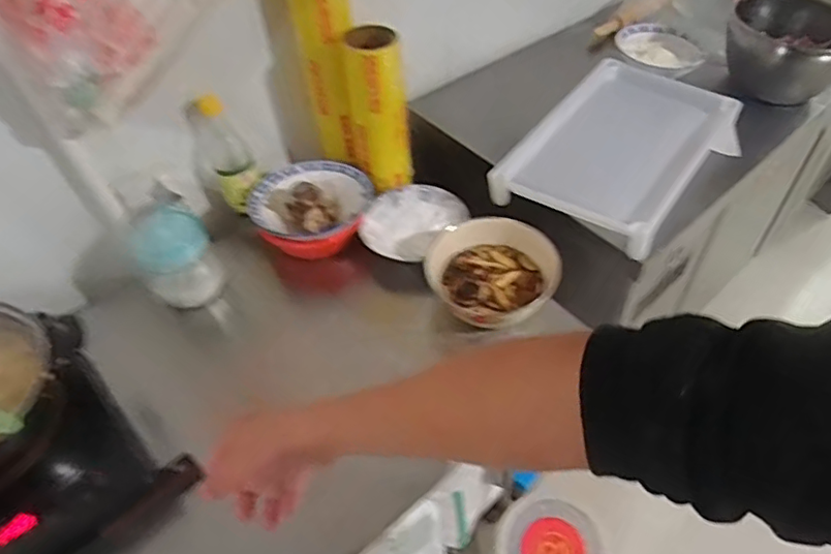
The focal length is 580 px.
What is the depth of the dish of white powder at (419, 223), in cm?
101.0
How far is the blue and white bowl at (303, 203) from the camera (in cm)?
98.1
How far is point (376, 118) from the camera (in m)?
0.936
